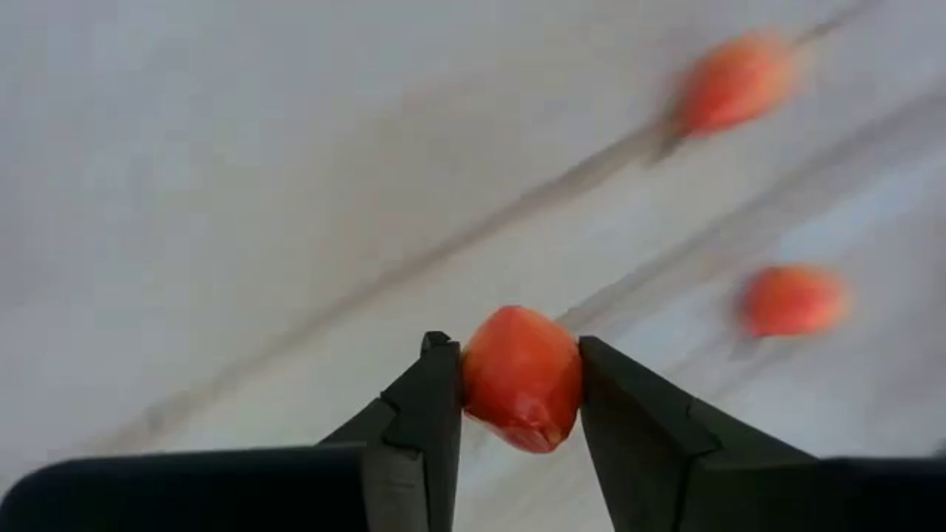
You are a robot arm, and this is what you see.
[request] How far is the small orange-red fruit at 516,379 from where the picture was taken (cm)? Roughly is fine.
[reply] about 10 centimetres
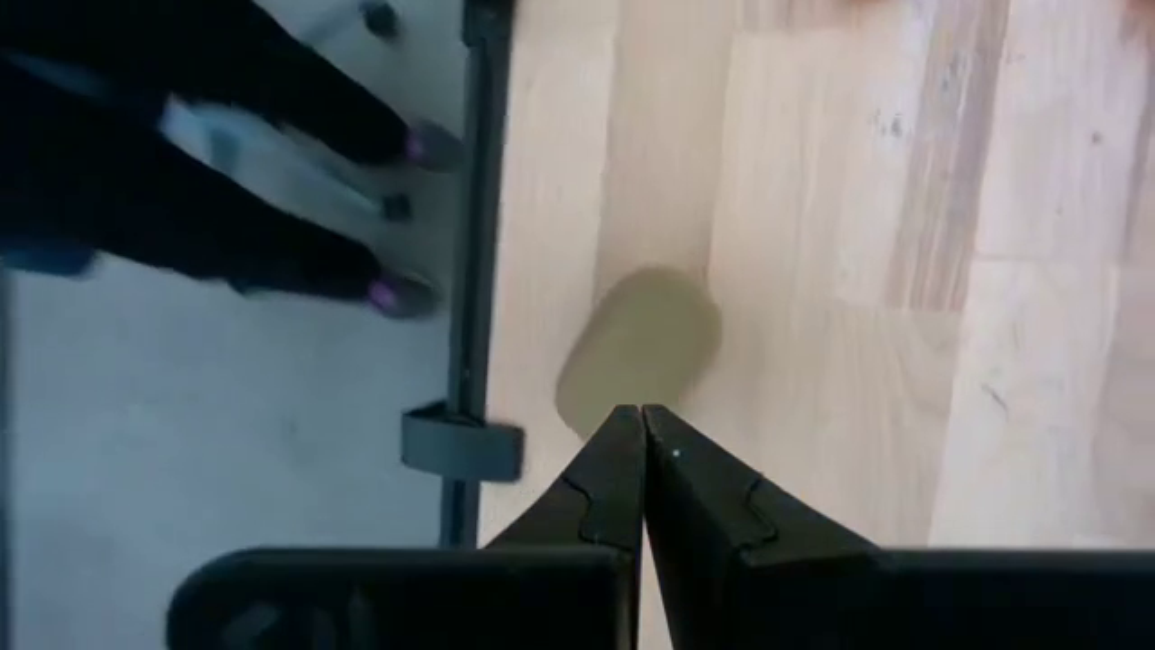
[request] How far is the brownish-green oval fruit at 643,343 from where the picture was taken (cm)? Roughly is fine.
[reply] about 20 centimetres
